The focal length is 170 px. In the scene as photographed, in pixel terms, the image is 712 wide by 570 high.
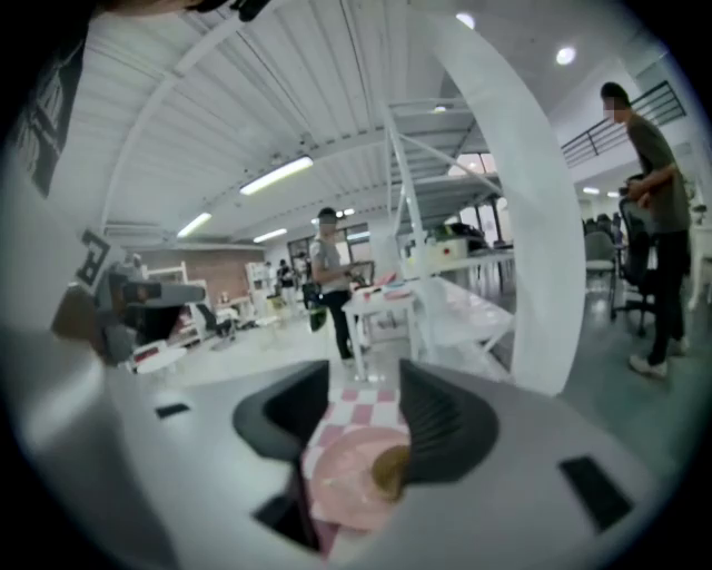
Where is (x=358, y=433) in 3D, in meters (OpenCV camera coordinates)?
(-0.005, 0.388, 0.335)

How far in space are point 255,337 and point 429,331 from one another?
3.480 metres

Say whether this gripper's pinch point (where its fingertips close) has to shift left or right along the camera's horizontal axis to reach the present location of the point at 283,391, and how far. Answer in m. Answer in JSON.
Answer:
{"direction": "left", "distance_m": 0.024}

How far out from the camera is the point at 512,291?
2094mm

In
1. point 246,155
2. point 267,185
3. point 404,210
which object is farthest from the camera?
point 267,185

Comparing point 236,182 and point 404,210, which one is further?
point 236,182

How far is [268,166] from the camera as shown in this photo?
211.9 cm

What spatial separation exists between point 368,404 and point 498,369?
1.047 metres

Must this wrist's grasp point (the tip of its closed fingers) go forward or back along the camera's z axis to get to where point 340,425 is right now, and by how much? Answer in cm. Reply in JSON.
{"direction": "forward", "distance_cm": 28.2}

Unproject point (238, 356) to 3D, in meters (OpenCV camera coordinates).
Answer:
(-1.987, 1.250, 2.232)

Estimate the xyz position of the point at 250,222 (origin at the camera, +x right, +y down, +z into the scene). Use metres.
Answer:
(-3.031, -1.608, 4.003)

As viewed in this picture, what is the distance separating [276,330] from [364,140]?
377.0 cm

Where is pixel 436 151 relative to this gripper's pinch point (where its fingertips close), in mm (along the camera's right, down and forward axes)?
(357, -644, 513)

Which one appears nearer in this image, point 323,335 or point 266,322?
point 266,322

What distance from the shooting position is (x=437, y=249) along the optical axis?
2.518ft

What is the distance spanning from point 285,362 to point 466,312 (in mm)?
2167

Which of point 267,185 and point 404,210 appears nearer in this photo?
point 404,210

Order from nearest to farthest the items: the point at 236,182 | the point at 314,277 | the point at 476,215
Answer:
the point at 314,277 → the point at 236,182 → the point at 476,215

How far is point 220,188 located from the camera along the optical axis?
2.189m

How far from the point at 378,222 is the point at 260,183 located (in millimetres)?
3530

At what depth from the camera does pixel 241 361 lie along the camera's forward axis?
2080 mm

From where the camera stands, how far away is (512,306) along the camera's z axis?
5.460 feet

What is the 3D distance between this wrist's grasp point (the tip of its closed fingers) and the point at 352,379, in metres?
1.676

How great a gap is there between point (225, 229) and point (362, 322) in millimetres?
4584

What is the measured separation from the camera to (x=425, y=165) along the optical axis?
3.992ft

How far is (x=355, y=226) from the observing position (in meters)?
4.778

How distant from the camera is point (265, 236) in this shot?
4.294 metres
